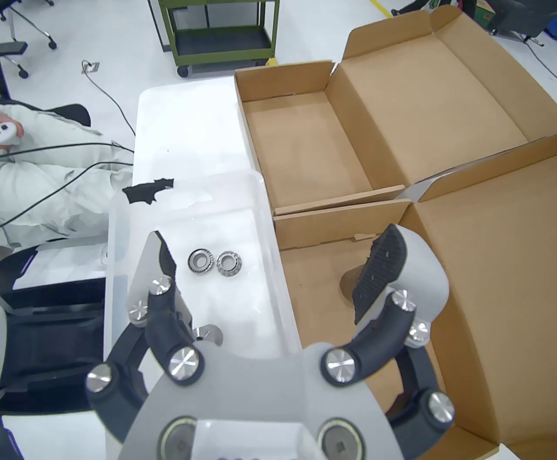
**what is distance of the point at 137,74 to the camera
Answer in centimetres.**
132.5cm

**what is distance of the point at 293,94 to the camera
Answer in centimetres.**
45.9cm

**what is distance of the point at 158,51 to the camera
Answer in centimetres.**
143.4cm

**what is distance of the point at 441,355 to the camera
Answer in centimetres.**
25.7cm

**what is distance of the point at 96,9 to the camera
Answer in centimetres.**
166.7cm

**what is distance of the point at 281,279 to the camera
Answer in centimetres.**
22.5cm

